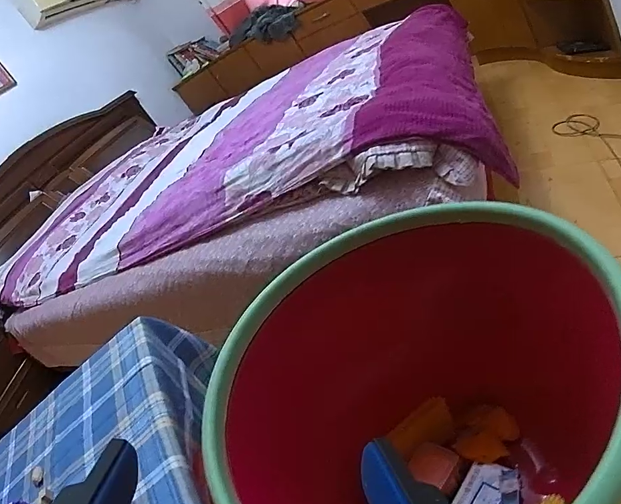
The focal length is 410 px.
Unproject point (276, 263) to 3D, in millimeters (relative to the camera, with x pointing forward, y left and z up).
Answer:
(692, 57, -19)

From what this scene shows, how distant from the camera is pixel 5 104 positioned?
76.69 inches

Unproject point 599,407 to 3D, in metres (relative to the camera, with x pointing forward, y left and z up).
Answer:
(0.190, -0.179, -0.079)

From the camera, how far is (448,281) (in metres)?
0.287

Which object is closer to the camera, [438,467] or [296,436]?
[296,436]

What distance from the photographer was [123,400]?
33.5 centimetres

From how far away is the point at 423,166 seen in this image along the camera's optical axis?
0.552m

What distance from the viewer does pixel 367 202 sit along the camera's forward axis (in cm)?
60.5

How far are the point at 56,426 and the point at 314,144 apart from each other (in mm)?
558

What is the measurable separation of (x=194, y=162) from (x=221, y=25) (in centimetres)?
229.0

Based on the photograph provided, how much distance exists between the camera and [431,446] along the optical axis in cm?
34.4

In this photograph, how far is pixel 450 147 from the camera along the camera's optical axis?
0.543 meters

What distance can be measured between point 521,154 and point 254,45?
7.257 ft

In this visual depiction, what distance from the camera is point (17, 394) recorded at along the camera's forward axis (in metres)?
1.399

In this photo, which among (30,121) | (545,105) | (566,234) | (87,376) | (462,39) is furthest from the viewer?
(30,121)

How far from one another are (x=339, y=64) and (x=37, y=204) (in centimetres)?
176.0

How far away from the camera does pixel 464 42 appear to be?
4.584 feet

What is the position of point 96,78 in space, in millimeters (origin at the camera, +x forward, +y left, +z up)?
(2587, 1501, 1387)

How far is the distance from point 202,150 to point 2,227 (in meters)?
1.302

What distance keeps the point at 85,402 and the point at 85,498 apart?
37.0 centimetres

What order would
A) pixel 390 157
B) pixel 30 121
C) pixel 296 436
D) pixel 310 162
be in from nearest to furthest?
1. pixel 296 436
2. pixel 390 157
3. pixel 310 162
4. pixel 30 121

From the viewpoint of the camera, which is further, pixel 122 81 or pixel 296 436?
pixel 122 81

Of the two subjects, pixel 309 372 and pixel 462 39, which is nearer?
pixel 309 372
